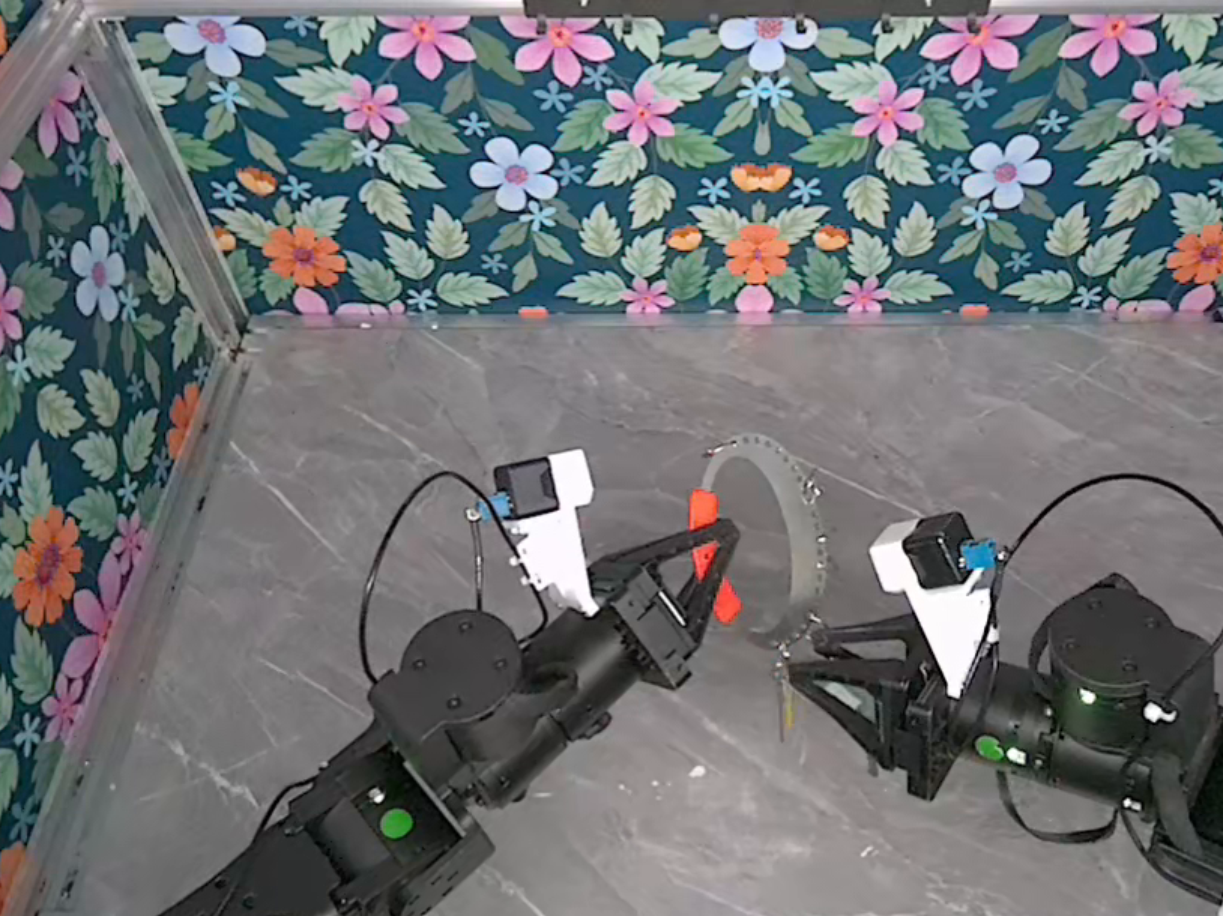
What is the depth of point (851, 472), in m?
1.11
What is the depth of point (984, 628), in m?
0.63
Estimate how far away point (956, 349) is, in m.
1.21
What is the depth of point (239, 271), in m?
1.22
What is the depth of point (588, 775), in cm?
91.1
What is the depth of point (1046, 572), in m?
1.03
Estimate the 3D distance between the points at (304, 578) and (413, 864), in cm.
54.9
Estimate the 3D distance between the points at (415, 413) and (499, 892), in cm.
50.0
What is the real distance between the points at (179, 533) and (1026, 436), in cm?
85.8
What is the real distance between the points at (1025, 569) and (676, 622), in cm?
52.6
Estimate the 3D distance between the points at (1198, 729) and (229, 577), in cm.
85.4
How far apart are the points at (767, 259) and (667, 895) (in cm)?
65.8
